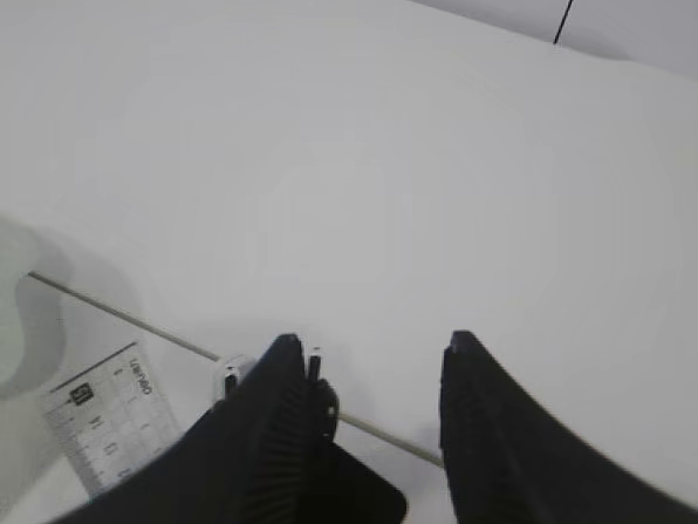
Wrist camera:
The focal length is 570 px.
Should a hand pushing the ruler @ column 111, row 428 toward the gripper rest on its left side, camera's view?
yes

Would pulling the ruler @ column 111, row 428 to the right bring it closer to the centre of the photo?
yes

